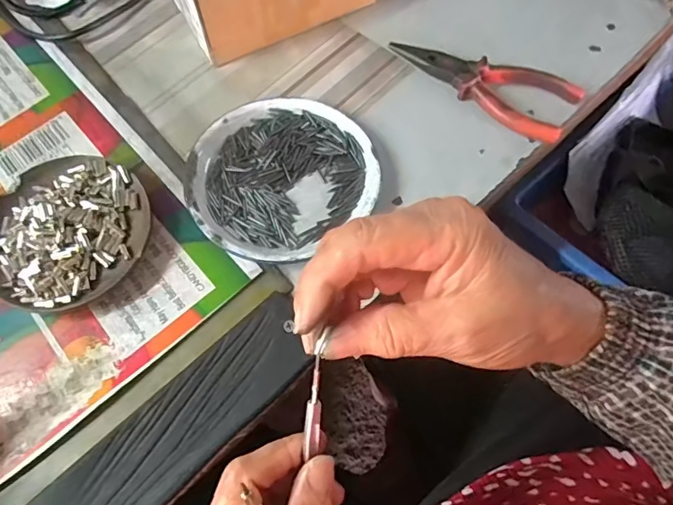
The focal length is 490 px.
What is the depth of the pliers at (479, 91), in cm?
38.1
